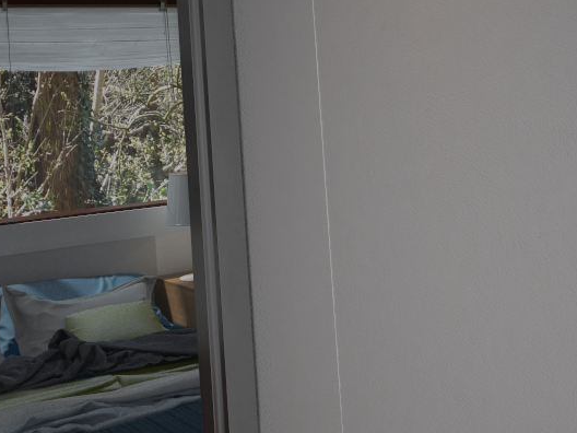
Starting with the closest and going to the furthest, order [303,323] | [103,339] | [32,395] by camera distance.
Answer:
[303,323] → [32,395] → [103,339]

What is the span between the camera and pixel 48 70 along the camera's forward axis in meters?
5.39

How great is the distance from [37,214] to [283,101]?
173 inches

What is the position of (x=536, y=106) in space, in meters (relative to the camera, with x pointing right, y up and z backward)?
(0.23, 0.10, -0.88)

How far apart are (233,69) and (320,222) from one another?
0.30m

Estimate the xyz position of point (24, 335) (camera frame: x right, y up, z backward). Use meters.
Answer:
(-1.25, -0.55, -4.79)

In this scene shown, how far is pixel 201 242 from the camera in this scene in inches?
56.8

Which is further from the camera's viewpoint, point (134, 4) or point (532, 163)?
point (134, 4)

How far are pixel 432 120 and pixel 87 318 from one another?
3.91 m

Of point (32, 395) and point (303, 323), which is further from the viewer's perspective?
point (32, 395)

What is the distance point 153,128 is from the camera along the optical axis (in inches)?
227

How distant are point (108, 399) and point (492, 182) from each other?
119 inches

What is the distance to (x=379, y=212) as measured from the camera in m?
1.13

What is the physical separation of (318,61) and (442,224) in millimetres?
301

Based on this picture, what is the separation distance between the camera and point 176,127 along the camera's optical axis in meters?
5.83

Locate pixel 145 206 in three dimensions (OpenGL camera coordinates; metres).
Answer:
(-0.82, 0.07, -5.65)

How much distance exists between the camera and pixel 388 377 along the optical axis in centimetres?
116

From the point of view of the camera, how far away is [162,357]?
13.8 feet

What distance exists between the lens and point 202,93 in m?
1.41

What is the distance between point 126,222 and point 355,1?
4.58 meters

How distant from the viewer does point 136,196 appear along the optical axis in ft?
18.8

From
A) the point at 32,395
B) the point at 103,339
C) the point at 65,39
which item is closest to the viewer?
the point at 32,395

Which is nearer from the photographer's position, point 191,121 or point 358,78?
point 358,78
